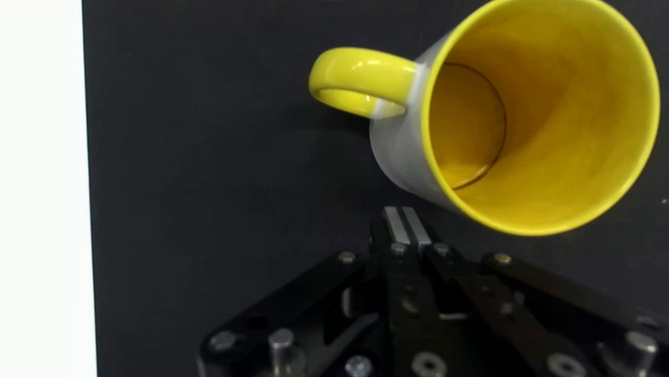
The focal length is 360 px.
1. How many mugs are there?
Just one.
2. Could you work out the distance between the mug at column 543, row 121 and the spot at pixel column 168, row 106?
0.20 m.
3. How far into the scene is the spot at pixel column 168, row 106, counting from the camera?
0.20 m.
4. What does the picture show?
A mug with a yellow interior and handle lies on a dark surface near a black robot gripper, with a bright white area along the left edge.
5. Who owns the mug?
The photo can't show who owns it.
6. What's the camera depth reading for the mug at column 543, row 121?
0.17 m.
